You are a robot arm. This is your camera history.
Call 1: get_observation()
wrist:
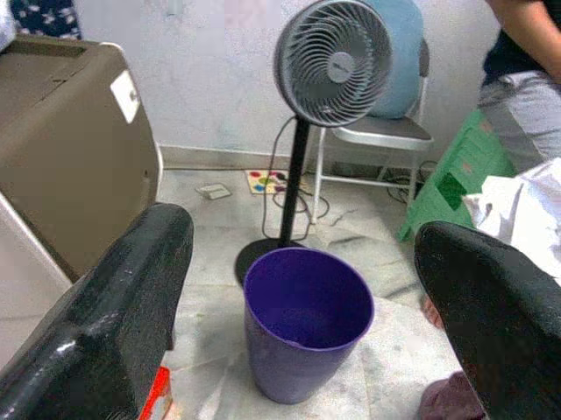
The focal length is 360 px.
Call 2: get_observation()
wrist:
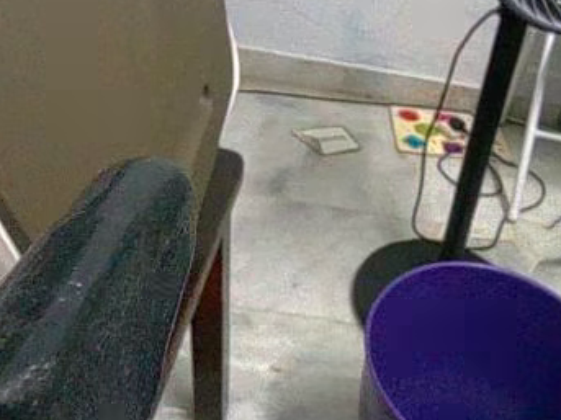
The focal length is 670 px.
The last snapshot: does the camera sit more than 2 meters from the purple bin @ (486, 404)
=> No
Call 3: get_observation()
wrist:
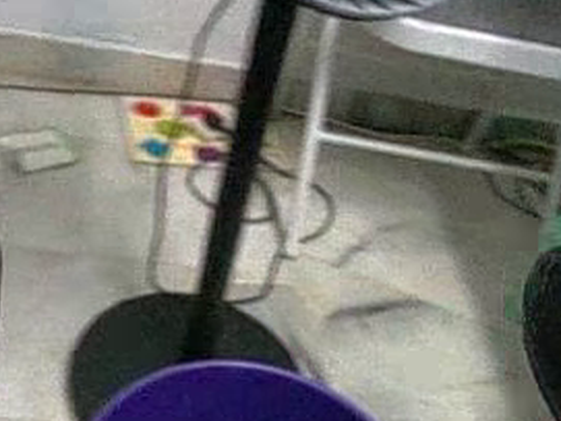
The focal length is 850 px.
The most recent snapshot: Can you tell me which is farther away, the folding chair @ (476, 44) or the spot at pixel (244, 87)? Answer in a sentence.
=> The folding chair @ (476, 44) sits farther back.
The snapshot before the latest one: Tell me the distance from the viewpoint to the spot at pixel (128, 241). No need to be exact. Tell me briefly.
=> Estimated at 0.08 meters.
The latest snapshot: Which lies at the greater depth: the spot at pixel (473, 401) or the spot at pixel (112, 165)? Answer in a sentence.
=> The spot at pixel (112, 165) is farther.
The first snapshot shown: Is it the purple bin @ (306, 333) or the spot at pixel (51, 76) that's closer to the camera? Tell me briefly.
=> The spot at pixel (51, 76), I think.
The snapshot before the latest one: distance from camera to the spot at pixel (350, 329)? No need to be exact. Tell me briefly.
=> About 1.07 meters from the camera.
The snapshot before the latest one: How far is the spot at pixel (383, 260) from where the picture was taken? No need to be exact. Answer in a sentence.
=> It's 1.17 meters away.
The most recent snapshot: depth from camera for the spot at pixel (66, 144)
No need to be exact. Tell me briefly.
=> 1.33 meters.
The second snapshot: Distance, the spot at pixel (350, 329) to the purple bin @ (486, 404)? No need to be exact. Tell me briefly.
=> Somewhere around 0.27 meters.
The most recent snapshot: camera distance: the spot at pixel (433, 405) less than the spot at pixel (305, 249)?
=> Yes
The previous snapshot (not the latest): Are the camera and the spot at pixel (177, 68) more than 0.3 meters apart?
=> Yes
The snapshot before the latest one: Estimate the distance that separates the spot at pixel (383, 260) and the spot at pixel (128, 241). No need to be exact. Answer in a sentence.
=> My estimate is 1.12 meters.
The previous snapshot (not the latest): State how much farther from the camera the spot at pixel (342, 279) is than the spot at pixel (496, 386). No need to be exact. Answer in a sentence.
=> That's about 0.31 meters.
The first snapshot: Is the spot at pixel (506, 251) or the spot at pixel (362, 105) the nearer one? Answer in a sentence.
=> It looks like the spot at pixel (506, 251) is nearer.
